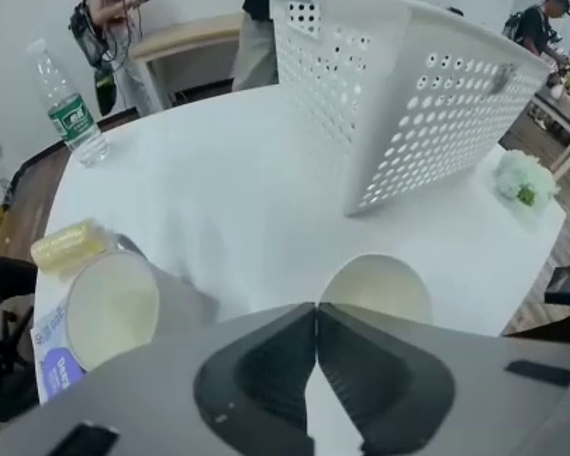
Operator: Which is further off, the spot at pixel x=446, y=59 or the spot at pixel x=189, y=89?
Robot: The spot at pixel x=189, y=89
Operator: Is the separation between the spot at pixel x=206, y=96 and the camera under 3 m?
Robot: Yes
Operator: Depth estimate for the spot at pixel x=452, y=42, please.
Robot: About 0.075 m
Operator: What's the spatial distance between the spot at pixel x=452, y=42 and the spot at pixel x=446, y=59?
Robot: About 0.012 m
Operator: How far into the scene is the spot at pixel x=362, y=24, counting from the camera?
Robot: About 0.087 m
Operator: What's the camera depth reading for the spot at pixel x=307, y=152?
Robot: About 0.310 m
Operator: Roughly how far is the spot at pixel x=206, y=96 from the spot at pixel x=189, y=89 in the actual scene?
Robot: About 0.218 m
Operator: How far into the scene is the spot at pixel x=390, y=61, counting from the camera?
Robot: About 0.086 m
